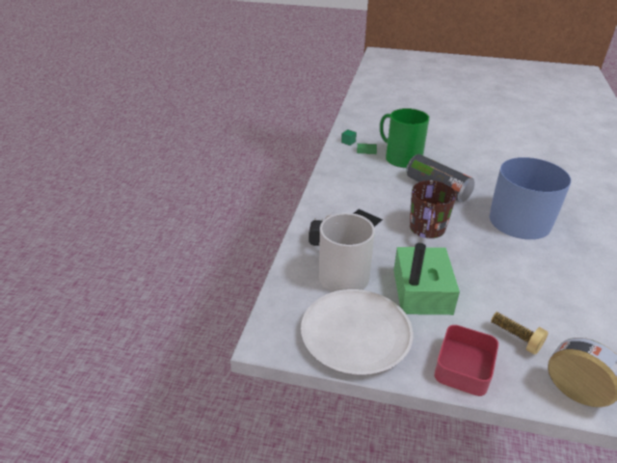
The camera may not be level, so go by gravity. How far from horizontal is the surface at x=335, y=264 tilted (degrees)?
90
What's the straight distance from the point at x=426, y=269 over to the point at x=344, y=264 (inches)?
5
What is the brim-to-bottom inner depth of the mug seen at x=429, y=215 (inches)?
3
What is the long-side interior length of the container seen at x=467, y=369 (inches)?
3
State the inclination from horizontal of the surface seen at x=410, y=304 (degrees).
90
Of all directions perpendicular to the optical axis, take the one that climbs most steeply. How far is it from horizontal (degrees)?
53
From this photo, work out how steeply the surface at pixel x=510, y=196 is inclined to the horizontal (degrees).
89
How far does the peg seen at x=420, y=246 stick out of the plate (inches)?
3
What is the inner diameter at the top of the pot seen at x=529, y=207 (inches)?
5
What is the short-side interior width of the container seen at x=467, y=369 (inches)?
3
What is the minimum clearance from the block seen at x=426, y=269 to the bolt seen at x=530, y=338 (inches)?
2
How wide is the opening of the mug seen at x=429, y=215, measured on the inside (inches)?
3
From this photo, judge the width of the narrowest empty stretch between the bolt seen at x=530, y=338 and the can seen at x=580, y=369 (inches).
1
